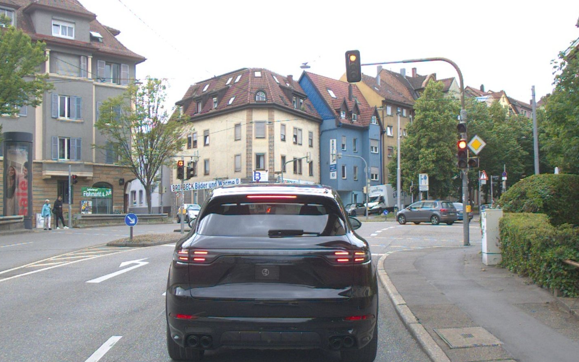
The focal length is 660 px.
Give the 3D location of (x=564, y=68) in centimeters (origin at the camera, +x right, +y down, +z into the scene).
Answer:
(679, -266, 1669)

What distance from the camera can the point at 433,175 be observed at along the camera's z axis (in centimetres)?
6560

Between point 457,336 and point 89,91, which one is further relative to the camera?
point 89,91

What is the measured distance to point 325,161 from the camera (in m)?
79.1

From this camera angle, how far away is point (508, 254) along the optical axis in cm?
1249

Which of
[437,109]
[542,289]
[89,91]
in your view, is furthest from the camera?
[437,109]

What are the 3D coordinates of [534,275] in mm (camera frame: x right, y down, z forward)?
(3778, 1389, 10319)

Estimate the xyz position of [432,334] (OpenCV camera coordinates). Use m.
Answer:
(1.56, 1.60, 7.21)

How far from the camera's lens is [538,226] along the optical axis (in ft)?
34.0

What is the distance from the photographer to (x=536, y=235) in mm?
9885

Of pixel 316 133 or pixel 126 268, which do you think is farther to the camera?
pixel 316 133

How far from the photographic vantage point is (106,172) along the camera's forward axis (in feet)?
183

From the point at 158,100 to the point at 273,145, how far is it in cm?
2175

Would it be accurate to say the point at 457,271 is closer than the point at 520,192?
Yes

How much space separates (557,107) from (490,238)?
6.03m

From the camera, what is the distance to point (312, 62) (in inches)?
1351

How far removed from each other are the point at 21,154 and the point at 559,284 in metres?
30.1

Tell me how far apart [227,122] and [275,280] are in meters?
67.3

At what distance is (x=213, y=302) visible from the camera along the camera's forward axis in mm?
5617

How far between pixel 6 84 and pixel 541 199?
2201 cm

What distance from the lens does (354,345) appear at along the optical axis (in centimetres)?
554

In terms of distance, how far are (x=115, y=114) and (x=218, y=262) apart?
154ft

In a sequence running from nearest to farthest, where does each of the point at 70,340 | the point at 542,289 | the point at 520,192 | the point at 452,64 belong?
1. the point at 70,340
2. the point at 542,289
3. the point at 520,192
4. the point at 452,64
